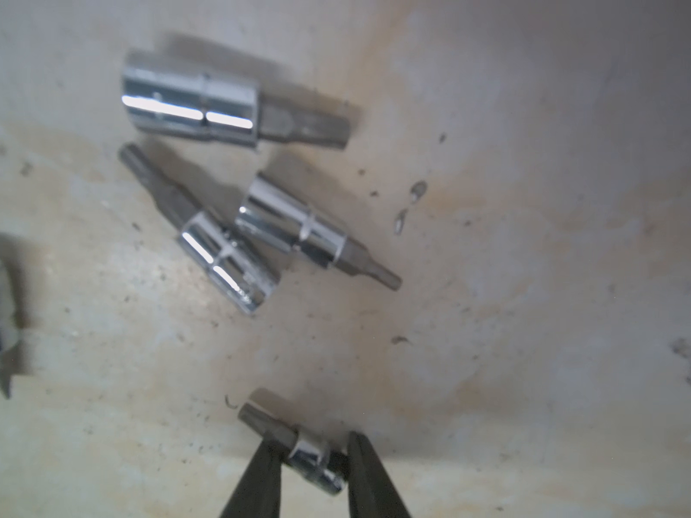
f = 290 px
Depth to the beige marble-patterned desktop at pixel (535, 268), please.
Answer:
The camera is 7.4cm from the beige marble-patterned desktop at pixel (535, 268).
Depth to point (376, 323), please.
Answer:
The camera is 7.4cm from point (376, 323).
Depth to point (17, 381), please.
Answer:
The camera is 7.1cm from point (17, 381).
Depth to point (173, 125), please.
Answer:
The camera is 5.0cm from point (173, 125).
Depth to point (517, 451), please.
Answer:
The camera is 9.6cm from point (517, 451).
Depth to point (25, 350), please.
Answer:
The camera is 6.8cm from point (25, 350).
